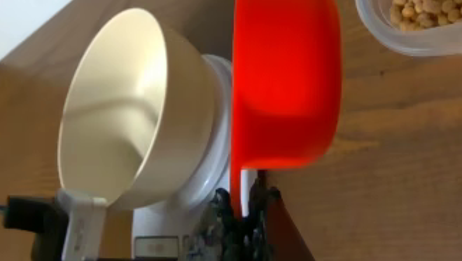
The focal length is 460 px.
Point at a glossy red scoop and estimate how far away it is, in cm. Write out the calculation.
Location: (287, 65)
Edge pixels: (232, 79), (340, 81)
Size in pixels = sqrt((340 - 232)**2 + (81 - 79)**2) = 108 px
True size ~ 2.3 cm
Depth = focal length * true size / size in pixels = 460 * 2.3 / 108 = 9.8 cm
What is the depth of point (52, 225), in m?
0.29
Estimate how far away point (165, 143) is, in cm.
30.7
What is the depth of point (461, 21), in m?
0.21
